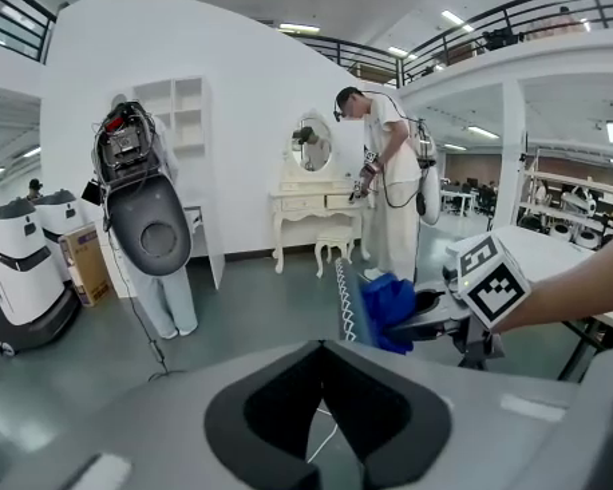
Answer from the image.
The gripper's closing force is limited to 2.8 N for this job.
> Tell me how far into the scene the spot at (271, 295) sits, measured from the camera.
1.56 m.
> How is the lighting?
Bright, even indoor lighting.
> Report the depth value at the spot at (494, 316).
0.16 m.
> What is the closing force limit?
The closing force limit is 2.8 N.
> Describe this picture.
A wide-angle view from a gripper shows a large indoor workspace with two people wearing equipment near white furniture, and an arm at the right with a marker-covered device near something blue.
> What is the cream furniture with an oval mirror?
It is a dressing table with a matching stool.
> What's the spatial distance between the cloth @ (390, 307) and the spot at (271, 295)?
1.41 m.
